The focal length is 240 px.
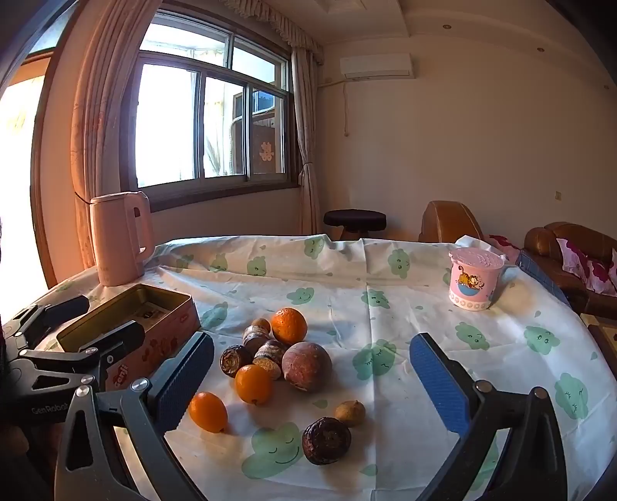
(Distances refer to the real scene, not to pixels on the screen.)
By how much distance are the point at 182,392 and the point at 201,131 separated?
68.14 inches

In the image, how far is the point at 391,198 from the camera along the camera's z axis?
2.323 metres

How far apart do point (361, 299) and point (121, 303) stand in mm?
405

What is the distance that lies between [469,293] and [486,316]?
51 millimetres

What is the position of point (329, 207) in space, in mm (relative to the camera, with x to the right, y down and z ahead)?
(216, -664, 2666)

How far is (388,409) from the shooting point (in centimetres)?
18.1

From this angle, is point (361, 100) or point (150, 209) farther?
point (361, 100)

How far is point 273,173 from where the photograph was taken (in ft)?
6.987

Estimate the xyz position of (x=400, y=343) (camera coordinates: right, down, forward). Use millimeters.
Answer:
(109, 96, 266)

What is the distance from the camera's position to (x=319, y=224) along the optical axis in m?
2.512

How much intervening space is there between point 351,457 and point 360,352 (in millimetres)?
132

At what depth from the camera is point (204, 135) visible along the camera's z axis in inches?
54.52

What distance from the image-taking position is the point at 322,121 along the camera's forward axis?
7.679ft

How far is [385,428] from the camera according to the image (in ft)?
0.529

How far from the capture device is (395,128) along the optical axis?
2035 millimetres

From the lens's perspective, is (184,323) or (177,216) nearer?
(184,323)

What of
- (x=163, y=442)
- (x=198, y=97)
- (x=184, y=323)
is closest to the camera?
(x=163, y=442)

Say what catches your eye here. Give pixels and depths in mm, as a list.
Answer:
- purple passion fruit (307, 366): 195 mm
